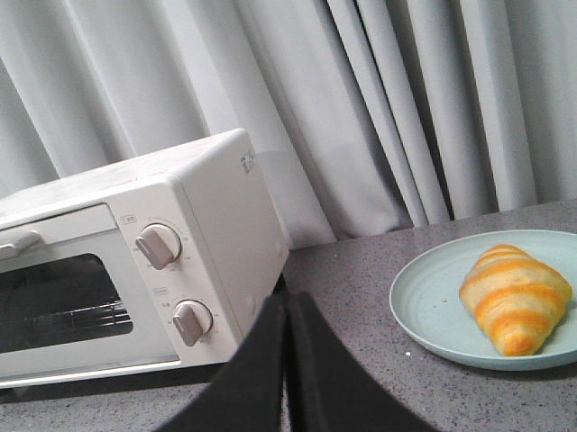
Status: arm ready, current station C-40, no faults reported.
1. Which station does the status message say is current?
C-40
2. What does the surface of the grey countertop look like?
It is covered in fine speckles.
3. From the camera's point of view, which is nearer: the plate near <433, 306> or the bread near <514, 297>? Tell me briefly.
Should be the bread.
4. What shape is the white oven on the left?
A rectangular box
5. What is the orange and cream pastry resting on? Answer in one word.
Plate
